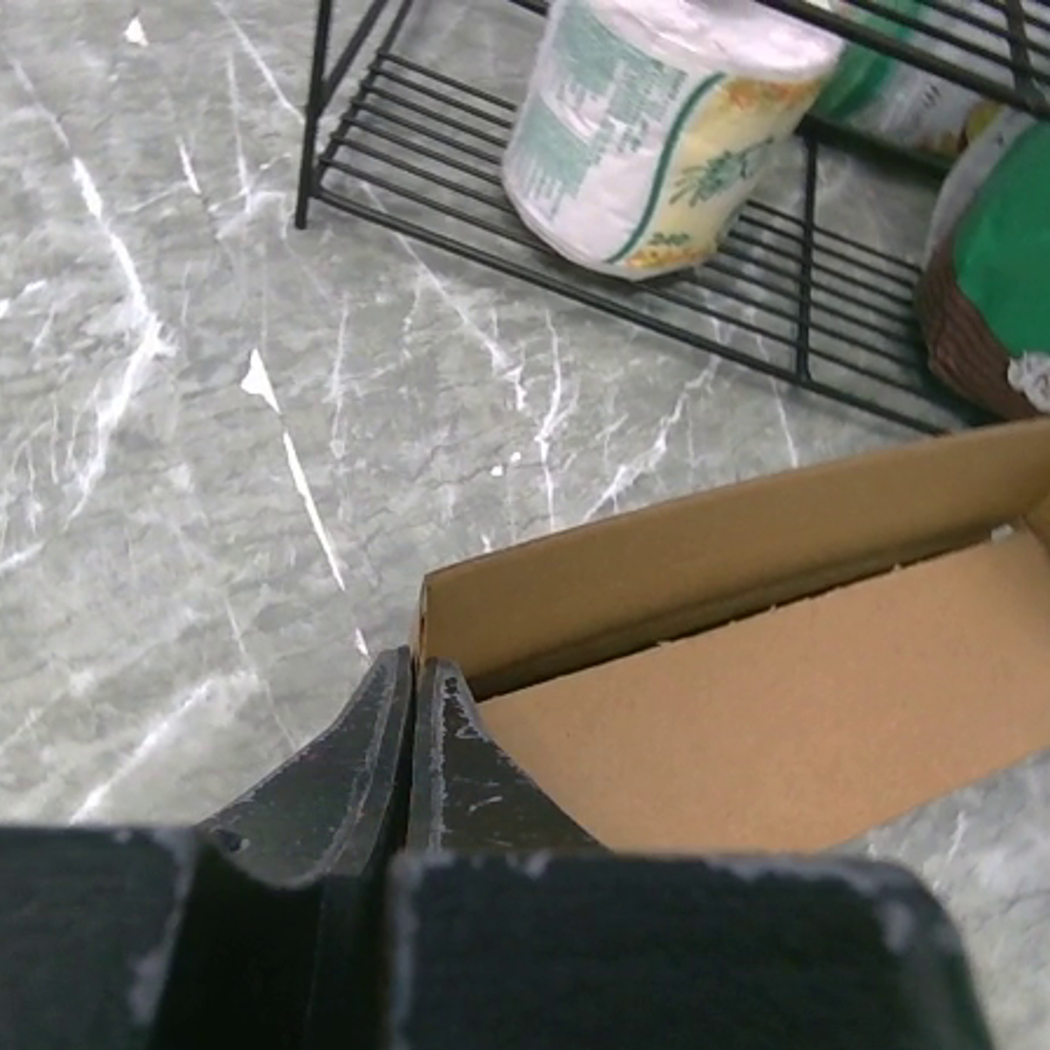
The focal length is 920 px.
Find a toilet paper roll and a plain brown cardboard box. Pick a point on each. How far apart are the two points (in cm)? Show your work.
Toilet paper roll: pixel (659, 106), depth ~ 30.7 cm
Plain brown cardboard box: pixel (774, 662), depth ~ 20.0 cm
Offset across the image ~ 17.6 cm
Depth offset = 30.7 - 20.0 = 10.7 cm
Straight-line distance = sqrt(offset across the image**2 + depth offset**2) = sqrt(17.6**2 + 10.7**2) = 20.6 cm
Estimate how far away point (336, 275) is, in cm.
35.8
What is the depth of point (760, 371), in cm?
37.6
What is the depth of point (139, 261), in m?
0.338
